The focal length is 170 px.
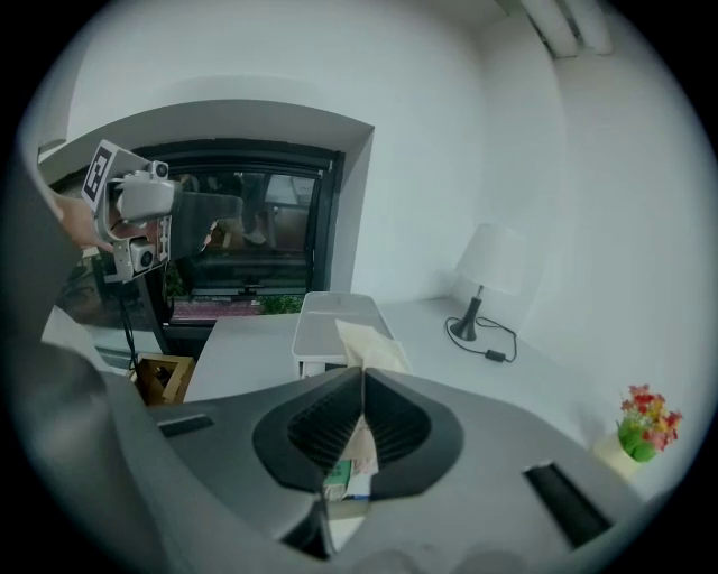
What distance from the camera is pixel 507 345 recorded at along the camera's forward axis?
468 mm

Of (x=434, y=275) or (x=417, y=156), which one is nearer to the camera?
(x=417, y=156)

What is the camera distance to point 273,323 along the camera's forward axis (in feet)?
1.468

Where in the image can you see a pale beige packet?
(370, 346)

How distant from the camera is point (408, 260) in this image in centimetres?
65.2

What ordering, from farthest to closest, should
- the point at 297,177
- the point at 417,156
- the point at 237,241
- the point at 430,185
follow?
the point at 237,241
the point at 297,177
the point at 430,185
the point at 417,156

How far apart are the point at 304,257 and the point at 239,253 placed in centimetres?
38.3

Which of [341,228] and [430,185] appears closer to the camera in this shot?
[430,185]

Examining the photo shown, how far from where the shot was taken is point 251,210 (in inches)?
27.94

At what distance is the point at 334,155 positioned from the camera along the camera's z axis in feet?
2.068

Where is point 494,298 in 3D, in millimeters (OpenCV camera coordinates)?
(596, 68, 642)

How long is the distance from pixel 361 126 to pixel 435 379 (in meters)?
0.738

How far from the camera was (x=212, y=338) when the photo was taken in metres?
0.335

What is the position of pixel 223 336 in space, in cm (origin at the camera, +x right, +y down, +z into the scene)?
(-35.1, 13.6, 35.0)

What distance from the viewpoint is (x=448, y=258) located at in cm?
75.0

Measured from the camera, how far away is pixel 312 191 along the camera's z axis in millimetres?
731

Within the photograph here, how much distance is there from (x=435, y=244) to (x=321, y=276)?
55.7 centimetres

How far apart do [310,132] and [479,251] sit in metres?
0.690
